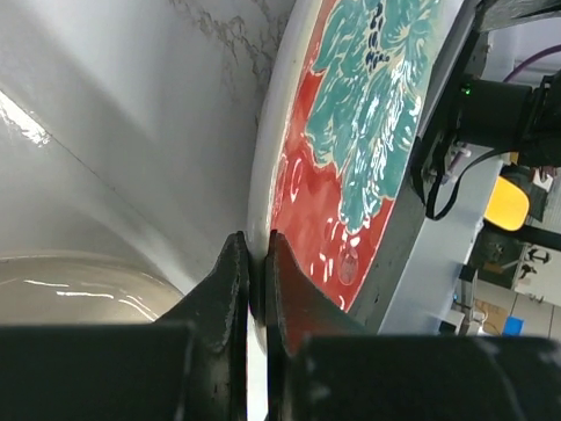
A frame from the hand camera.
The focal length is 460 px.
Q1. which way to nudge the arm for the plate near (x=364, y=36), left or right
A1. From what I can see, right.

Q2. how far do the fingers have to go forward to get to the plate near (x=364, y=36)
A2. Something like 10.7 cm.

